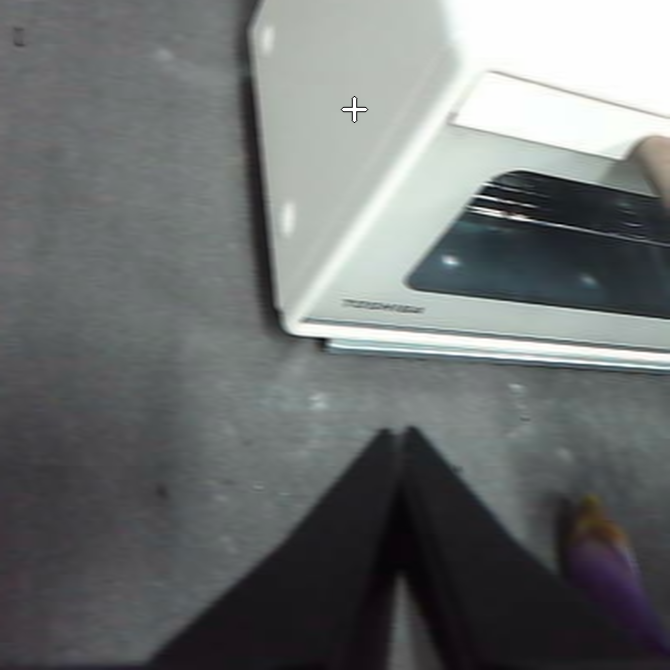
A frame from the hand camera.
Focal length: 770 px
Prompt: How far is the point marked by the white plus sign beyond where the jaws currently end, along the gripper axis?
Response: Approx. 202 mm

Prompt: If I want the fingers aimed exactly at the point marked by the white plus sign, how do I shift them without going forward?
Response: Left: 19 mm, up: 21 mm

